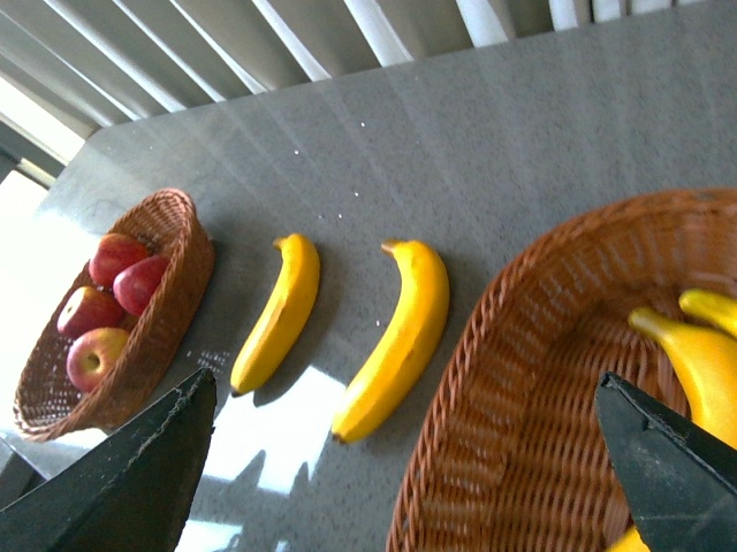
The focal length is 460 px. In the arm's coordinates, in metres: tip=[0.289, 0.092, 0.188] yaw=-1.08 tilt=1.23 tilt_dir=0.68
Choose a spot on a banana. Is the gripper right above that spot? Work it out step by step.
Banana: pixel (400, 357)
Going straight down, the gripper lands at: (562, 542)
Error right in the picture ≈ -0.086 m
Error up in the picture ≈ 0.126 m
Picture right, in the arm's axes = (cos(yaw), sin(yaw)) = (cos(-1.08), sin(-1.08)) = (0.471, -0.882)
Picture up, in the arm's axes = (-sin(yaw), cos(yaw)) = (0.882, 0.471)
Move = error right × picture right + error up × picture up = -0.086 × (0.471, -0.882) + 0.126 × (0.882, 0.471) = (0.071, 0.135) m
Goal = tip + move = (0.289, 0.092) + (0.071, 0.135) = (0.360, 0.227) m
Length of the move = √(0.071² + 0.135²) = 0.153 m
Lined up (within 0.02 m)? 0.153 ≥ 0.02, so no
